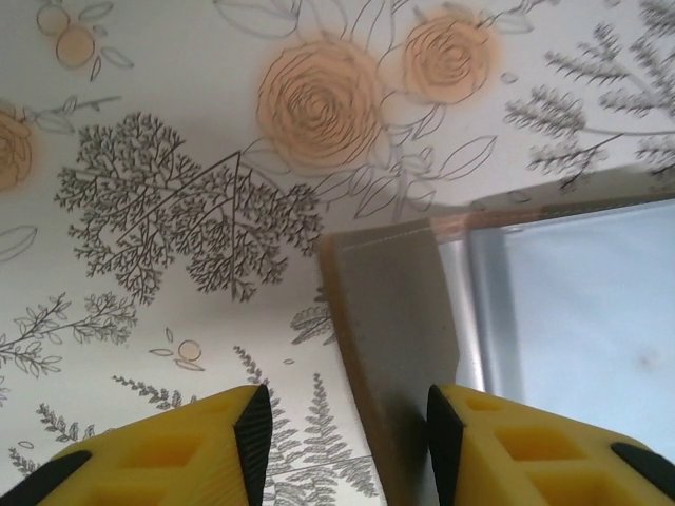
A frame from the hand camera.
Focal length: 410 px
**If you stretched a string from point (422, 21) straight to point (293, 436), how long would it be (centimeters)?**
I'd say 14.2 centimeters.

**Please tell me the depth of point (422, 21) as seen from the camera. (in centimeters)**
About 12.5 centimeters from the camera.

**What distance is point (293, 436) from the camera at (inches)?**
Somewhere near 5.6 inches.

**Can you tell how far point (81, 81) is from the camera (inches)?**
Looks like 5.0 inches.

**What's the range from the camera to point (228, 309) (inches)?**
Its depth is about 5.4 inches.

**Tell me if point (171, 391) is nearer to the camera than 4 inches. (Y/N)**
N.

